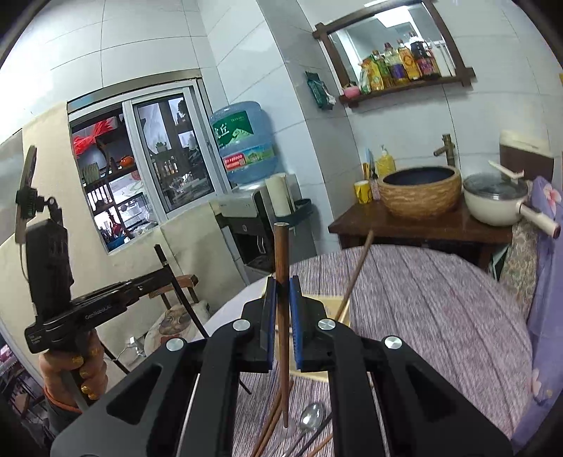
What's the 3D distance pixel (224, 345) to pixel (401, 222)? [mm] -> about 837 mm
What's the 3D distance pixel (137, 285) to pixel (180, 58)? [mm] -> about 1357 mm
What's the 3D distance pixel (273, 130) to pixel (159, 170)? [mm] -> about 629 mm
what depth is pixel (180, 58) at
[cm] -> about 87.8 cm
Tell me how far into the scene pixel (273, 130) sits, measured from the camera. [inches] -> about 39.4 in
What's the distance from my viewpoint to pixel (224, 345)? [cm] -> about 6.7 cm
